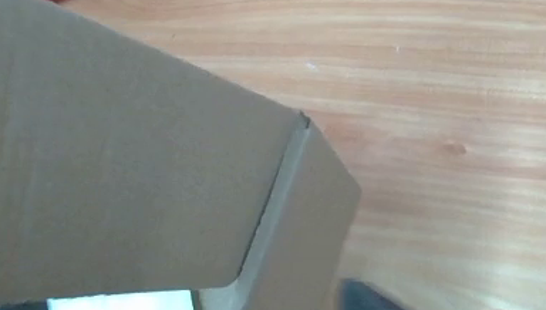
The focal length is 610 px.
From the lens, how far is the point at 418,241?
26.9 cm

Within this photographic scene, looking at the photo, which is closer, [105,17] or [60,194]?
[60,194]

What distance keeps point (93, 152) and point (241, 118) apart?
0.046m

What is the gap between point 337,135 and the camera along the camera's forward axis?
0.298 m

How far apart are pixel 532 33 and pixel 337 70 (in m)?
0.085

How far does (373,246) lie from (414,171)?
38 mm

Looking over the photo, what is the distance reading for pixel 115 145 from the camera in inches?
4.57

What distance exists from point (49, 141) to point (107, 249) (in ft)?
0.096

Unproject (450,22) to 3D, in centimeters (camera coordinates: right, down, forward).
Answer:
(8.1, -6.1, 30.4)

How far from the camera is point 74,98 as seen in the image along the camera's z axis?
10.5 centimetres

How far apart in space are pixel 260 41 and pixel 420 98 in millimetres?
89

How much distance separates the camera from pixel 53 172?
0.104m

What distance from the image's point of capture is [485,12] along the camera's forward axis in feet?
0.990

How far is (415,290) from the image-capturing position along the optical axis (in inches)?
10.27

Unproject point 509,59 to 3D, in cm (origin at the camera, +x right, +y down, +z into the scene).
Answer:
(10.3, -4.1, 29.0)

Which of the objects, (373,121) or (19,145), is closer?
(19,145)

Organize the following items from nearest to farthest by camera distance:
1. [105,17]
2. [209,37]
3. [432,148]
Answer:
[432,148] < [209,37] < [105,17]

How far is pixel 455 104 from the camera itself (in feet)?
0.946

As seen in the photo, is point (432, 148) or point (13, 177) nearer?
point (13, 177)

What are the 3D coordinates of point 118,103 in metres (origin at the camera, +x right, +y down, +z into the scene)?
(-0.029, -0.010, 0.115)

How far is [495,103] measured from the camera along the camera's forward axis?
283 mm

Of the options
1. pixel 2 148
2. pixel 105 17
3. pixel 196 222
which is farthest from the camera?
pixel 105 17
